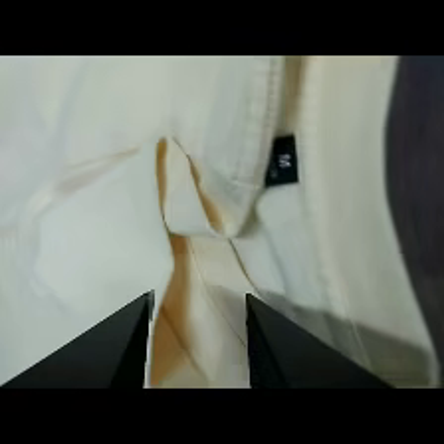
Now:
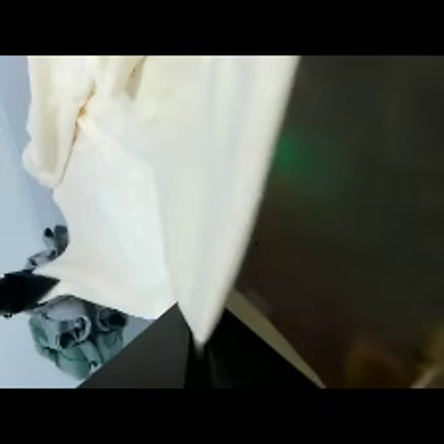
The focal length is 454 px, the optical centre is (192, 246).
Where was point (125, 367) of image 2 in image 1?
on the gripper
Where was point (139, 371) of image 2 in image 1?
on the gripper
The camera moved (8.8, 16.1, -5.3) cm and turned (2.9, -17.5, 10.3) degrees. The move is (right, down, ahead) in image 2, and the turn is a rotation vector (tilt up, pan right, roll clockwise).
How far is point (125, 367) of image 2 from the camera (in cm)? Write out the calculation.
In image 1: it moves with the camera, so can't triangulate
Depth ≈ 13.3 cm
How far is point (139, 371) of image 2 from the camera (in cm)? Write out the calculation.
In image 1: it moves with the camera, so can't triangulate
Depth ≈ 13.1 cm
